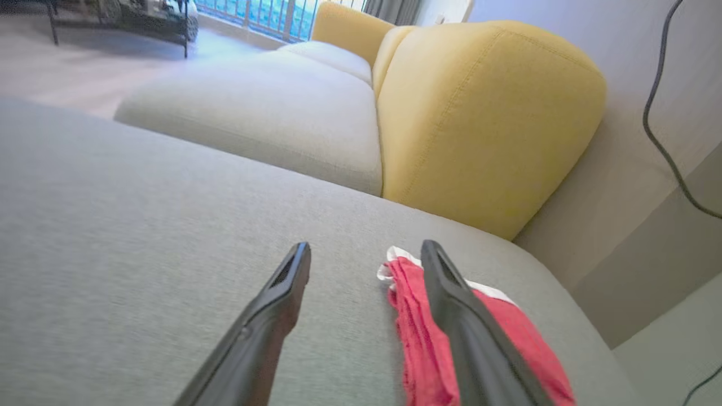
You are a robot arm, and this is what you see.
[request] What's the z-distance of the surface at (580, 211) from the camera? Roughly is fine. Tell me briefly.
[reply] 51 centimeters, roughly.
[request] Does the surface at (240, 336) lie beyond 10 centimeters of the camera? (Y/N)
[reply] N
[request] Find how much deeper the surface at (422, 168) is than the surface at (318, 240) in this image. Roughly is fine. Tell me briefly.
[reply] It's 26 centimeters deeper.
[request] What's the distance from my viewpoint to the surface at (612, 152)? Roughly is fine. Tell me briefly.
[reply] It's about 48 centimeters away.
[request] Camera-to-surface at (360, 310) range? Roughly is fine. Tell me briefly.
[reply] The surface at (360, 310) sits about 24 centimeters away.
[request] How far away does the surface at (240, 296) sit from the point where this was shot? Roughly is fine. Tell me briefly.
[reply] It's roughly 21 centimeters from the lens.
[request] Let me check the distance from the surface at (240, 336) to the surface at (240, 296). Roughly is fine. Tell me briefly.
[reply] approx 16 centimeters
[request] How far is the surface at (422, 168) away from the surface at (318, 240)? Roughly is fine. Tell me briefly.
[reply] Around 33 centimeters.
